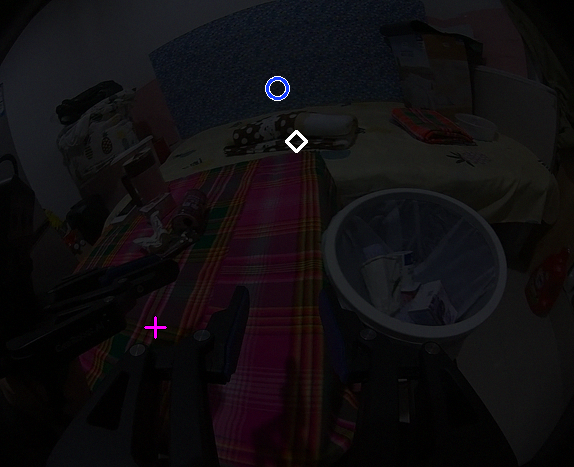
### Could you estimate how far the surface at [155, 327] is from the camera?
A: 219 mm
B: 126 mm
A: 219 mm

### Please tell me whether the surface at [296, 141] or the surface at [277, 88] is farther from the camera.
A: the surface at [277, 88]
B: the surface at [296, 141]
A: the surface at [277, 88]

